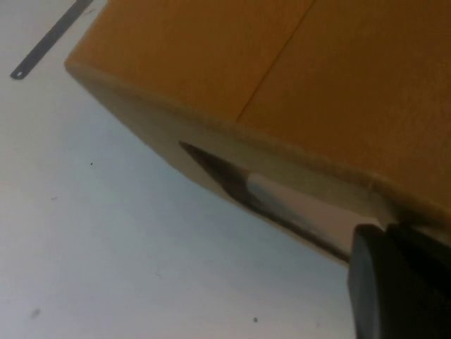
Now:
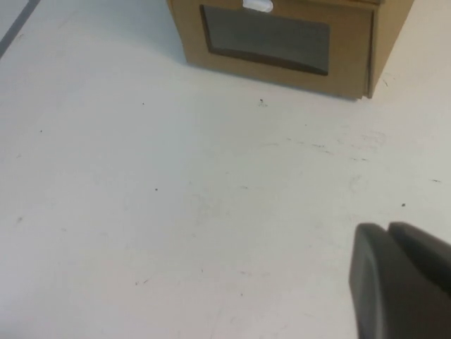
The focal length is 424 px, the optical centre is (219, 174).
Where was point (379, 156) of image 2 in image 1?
out of view
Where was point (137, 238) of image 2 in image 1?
out of view
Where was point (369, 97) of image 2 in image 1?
out of view
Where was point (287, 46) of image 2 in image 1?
out of view
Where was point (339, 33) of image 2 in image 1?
out of view
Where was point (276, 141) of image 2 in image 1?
out of view
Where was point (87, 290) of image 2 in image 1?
out of view
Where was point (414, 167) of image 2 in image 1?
out of view
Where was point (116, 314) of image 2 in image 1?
out of view
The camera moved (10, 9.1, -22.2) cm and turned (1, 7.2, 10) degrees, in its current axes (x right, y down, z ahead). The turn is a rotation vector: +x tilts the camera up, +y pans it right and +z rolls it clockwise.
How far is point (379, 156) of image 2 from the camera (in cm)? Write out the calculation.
Match in image 1: out of view, so can't triangulate
Depth by eye: about 51.2 cm
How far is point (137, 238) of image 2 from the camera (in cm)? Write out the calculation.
Match in image 1: out of view, so can't triangulate
Depth by eye: about 51.8 cm
